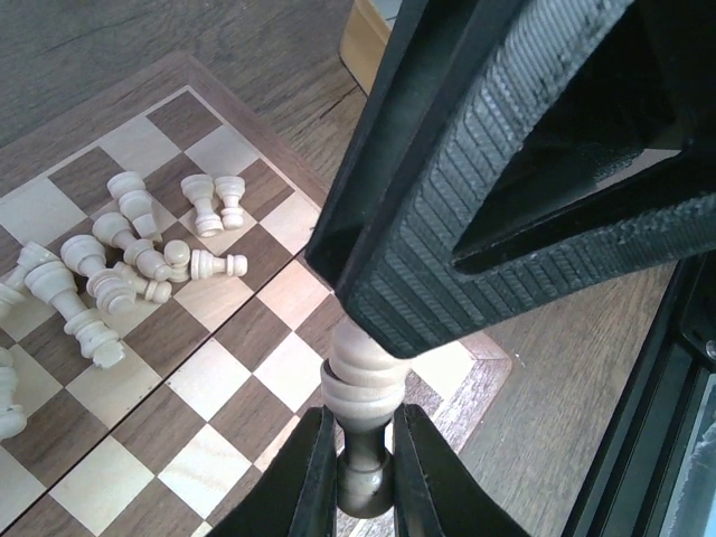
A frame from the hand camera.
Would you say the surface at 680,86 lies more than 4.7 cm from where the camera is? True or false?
true

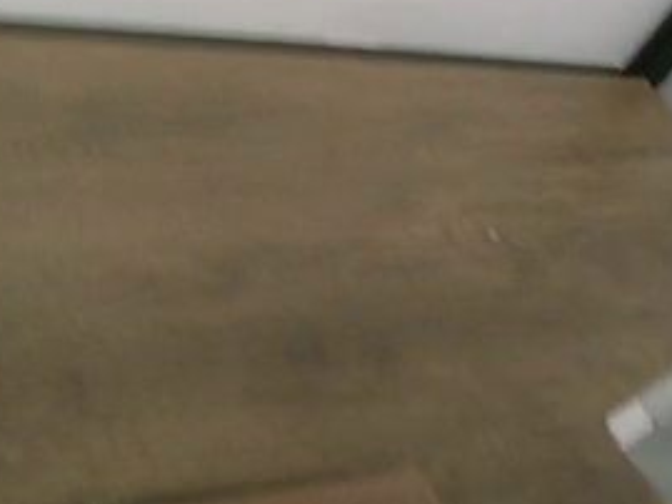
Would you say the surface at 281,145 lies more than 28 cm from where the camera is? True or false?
true

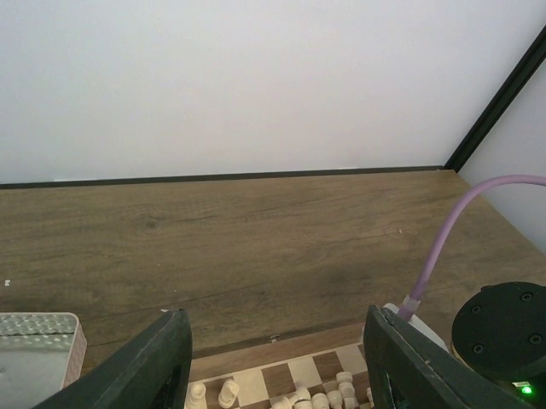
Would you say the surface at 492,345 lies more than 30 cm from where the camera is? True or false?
false

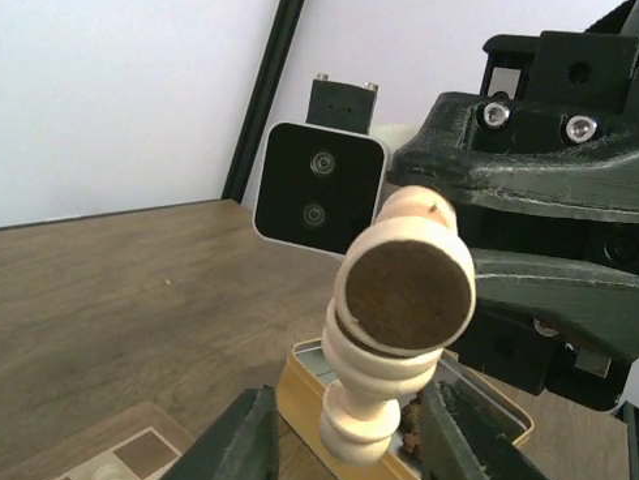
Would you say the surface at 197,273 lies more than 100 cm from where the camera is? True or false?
false

